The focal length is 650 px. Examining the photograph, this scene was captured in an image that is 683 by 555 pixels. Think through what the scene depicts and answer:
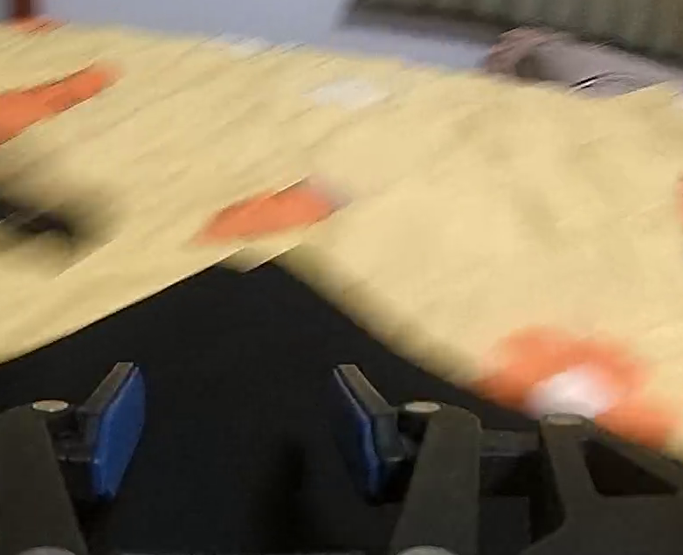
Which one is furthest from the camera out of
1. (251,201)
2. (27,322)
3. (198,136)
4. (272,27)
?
(272,27)

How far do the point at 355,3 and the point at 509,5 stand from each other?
31.3 cm

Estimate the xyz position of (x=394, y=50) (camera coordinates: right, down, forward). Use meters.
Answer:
(0.117, -0.462, 1.280)

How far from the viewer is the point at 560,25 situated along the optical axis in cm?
118.6

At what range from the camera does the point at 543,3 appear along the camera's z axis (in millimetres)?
1166

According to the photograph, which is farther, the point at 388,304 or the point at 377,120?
the point at 377,120

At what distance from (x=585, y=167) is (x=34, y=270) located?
422mm

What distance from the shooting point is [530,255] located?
1.247 ft

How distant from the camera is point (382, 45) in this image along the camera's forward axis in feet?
4.196

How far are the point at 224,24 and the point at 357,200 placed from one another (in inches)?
41.28

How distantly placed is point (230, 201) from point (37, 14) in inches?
49.06

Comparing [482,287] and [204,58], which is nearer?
[482,287]

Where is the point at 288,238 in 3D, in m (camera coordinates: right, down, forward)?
(-0.030, -0.023, 0.374)

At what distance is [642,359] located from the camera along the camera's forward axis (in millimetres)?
305

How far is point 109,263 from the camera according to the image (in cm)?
33.0

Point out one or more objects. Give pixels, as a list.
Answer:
- pants (233,347)

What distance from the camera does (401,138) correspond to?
1.694 ft

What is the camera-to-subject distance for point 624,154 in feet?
1.804
